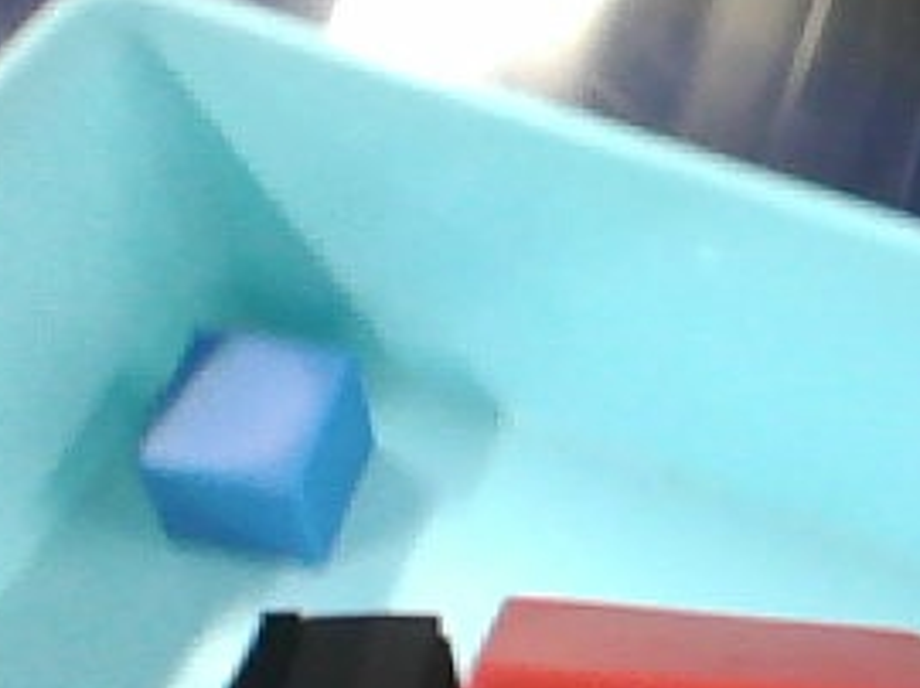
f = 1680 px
- Quick check: width of the small blue cube?
- Somewhere near 1.9 inches.
- How far off is the light teal bin @ (679, 376) from the small blue cube @ (253, 454)?
- Somewhere around 3.4 inches.
